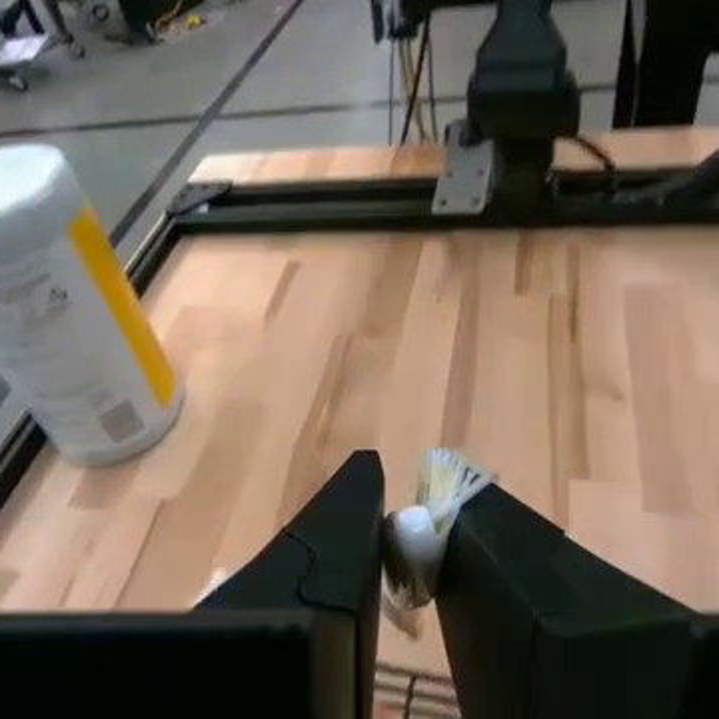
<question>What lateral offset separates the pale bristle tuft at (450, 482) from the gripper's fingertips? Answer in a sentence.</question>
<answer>The arm's lateral step to align the jaws with the pale bristle tuft at (450, 482) is 0.005 m to the right.</answer>
